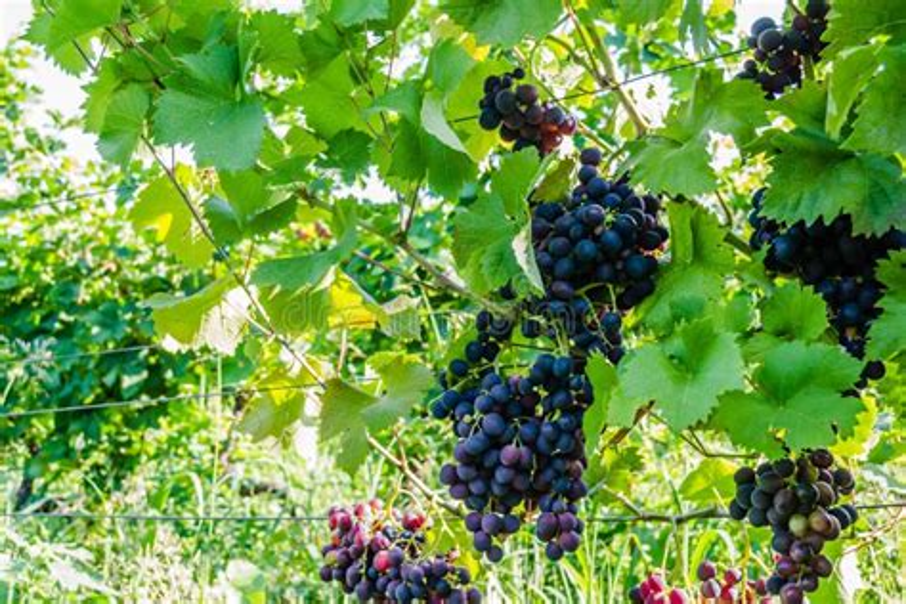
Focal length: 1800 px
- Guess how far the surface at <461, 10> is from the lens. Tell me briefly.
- Around 4.5 ft.
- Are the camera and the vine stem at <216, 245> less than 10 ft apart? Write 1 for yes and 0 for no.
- 1
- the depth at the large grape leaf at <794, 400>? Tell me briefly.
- 4.1 ft or so.
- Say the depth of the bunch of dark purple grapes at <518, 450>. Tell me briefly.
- Roughly 4.6 ft.
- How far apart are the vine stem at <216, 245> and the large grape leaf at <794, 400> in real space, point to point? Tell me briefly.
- Roughly 1.8 ft in a straight line.
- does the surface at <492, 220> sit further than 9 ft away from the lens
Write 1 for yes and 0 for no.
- 0
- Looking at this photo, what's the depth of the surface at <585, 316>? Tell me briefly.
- 4.6 ft or so.
